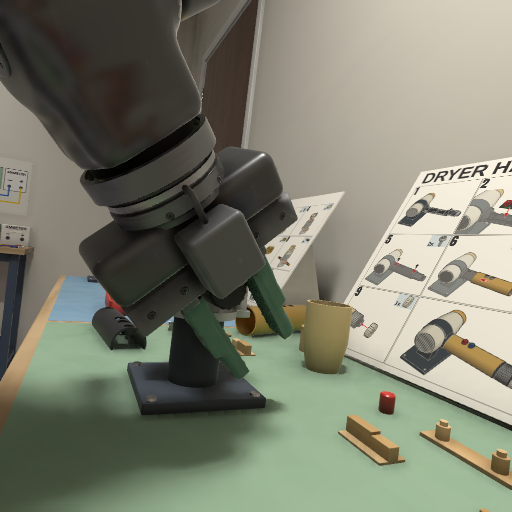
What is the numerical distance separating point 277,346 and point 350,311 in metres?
0.129

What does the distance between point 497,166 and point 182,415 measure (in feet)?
1.512

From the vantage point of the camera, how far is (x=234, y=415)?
268 millimetres

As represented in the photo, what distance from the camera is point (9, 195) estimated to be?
228.2 centimetres

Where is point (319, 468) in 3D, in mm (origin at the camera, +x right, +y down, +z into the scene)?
(35, 116, 212)

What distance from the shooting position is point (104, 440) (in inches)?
8.46

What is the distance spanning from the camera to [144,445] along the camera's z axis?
0.215 m

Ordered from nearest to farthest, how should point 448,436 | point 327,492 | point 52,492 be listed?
point 52,492 → point 327,492 → point 448,436

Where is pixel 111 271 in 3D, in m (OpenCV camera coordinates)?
(-0.067, 0.007, 0.180)

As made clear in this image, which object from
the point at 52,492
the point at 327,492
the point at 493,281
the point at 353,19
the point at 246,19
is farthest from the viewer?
the point at 246,19

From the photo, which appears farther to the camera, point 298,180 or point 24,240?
point 24,240

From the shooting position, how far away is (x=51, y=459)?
0.191m

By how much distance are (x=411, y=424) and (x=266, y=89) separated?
136.4cm

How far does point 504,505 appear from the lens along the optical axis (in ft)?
0.650

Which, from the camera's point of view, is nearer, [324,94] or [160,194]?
[160,194]

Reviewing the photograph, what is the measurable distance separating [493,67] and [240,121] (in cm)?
117.2

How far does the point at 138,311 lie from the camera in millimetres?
195

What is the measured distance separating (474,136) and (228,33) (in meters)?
1.703

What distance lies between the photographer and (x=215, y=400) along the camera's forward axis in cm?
27.1

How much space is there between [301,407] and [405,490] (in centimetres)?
10.5

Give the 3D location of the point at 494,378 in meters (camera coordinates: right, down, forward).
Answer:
(0.202, 0.104, 0.328)

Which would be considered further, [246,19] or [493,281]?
[246,19]

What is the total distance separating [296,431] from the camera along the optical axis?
0.255 metres
